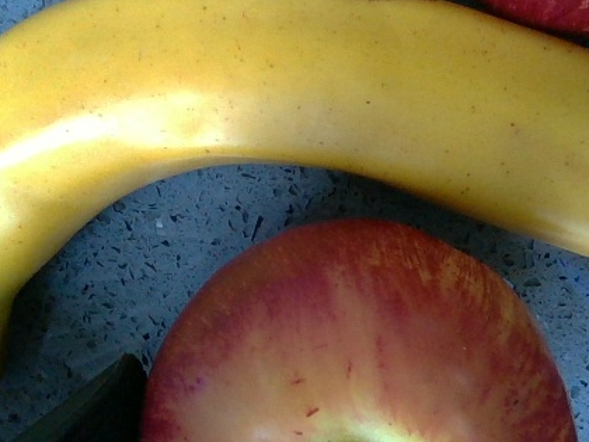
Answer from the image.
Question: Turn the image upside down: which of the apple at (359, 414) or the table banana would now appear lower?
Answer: The table banana

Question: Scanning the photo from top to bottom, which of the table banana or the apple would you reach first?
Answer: The table banana

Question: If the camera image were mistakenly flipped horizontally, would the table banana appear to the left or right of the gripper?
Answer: Right

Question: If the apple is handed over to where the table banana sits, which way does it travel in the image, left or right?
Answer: Left

